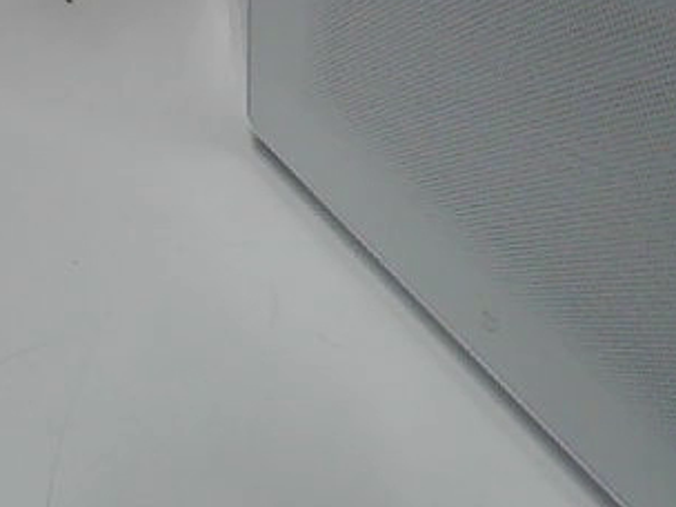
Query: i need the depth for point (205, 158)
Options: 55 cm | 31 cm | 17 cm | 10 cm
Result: 55 cm
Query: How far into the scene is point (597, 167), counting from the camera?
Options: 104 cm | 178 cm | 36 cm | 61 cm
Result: 36 cm
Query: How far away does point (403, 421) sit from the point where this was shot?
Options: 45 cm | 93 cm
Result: 45 cm
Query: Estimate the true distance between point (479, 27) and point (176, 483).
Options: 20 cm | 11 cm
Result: 20 cm
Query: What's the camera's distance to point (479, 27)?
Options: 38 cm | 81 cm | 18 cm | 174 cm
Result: 38 cm
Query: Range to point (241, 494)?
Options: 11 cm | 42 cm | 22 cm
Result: 42 cm
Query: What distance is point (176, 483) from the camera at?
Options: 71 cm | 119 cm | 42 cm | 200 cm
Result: 42 cm
